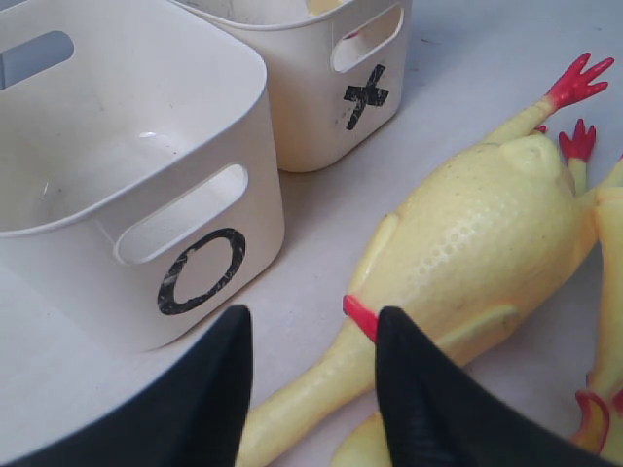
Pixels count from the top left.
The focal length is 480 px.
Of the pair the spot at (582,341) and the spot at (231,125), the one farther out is the spot at (582,341).
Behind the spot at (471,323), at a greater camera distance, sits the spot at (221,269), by eight centimetres.
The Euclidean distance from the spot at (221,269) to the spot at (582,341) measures twenty-three centimetres.
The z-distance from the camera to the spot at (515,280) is twenty-two centimetres.
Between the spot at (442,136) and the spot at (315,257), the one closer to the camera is the spot at (315,257).
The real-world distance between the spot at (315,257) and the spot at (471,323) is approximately fifteen centimetres.
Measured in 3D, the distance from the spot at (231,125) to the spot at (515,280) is fifteen centimetres.
